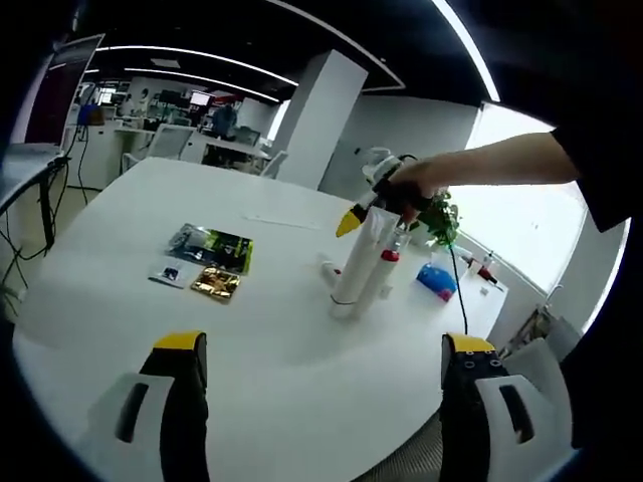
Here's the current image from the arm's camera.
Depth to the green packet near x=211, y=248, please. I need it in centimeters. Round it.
35 cm
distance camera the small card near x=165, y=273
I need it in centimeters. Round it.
25 cm
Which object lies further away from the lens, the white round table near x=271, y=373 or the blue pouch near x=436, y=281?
The blue pouch
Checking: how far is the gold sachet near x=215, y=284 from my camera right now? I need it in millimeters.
285 mm
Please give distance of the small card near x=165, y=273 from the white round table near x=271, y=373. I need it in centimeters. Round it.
21 cm
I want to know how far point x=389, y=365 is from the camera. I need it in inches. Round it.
11 in
